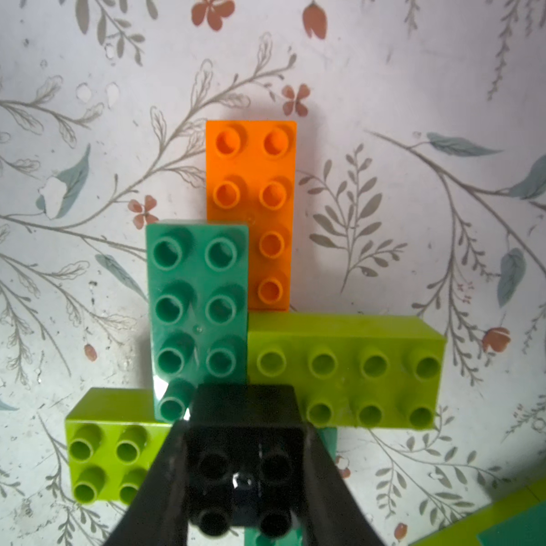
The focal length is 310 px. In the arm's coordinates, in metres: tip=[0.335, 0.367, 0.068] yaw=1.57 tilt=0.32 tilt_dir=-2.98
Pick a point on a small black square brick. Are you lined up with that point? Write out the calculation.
Small black square brick: pixel (244, 492)
Going straight down, the gripper lands at: (246, 441)
Offset right in the picture: about 0.000 m
Offset up in the picture: about -0.002 m
Picture right, in the arm's axes = (cos(yaw), sin(yaw)) = (cos(1.57), sin(1.57)) = (0.001, 1.000)
Picture up, in the arm's axes = (-sin(yaw), cos(yaw)) = (-1.000, 0.001)
Move = offset right * picture right + offset up * picture up = 0.000 * (0.001, 1.000) + (-0.002) * (-1.000, 0.001) = (0.002, 0.000) m
Goal = tip + move = (0.335, 0.367) + (0.002, 0.000) = (0.337, 0.367) m
Distance to move = sqrt(0.002^2 + 0.000^2) = 0.002 m
Lined up (within 0.02 m)? 0.002 < 0.02, so yes
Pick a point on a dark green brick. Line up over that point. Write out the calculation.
Dark green brick: pixel (196, 303)
Going straight down, the gripper lands at: (246, 441)
Offset right in the picture: about -0.017 m
Offset up in the picture: about 0.040 m
Picture right, in the arm's axes = (cos(yaw), sin(yaw)) = (cos(1.57), sin(1.57)) = (0.001, 1.000)
Picture up, in the arm's axes = (-sin(yaw), cos(yaw)) = (-1.000, 0.001)
Move = offset right * picture right + offset up * picture up = -0.017 * (0.001, 1.000) + 0.040 * (-1.000, 0.001) = (-0.040, -0.017) m
Goal = tip + move = (0.335, 0.367) + (-0.040, -0.017) = (0.295, 0.350) m
Distance to move = sqrt((-0.040)^2 + (-0.017)^2) = 0.043 m
Lined up to begin with (within 0.02 m)? 0.043 >= 0.02, so no
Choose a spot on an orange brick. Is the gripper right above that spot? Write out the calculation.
Orange brick: pixel (250, 189)
Going straight down, the gripper lands at: (246, 441)
Offset right in the picture: about 0.000 m
Offset up in the picture: about 0.074 m
Picture right, in the arm's axes = (cos(yaw), sin(yaw)) = (cos(1.57), sin(1.57)) = (0.001, 1.000)
Picture up, in the arm's axes = (-sin(yaw), cos(yaw)) = (-1.000, 0.001)
Move = offset right * picture right + offset up * picture up = 0.000 * (0.001, 1.000) + 0.074 * (-1.000, 0.001) = (-0.074, 0.000) m
Goal = tip + move = (0.335, 0.367) + (-0.074, 0.000) = (0.261, 0.367) m
Distance to move = sqrt((-0.074)^2 + 0.000^2) = 0.074 m
Lined up (within 0.02 m)? 0.074 >= 0.02, so no
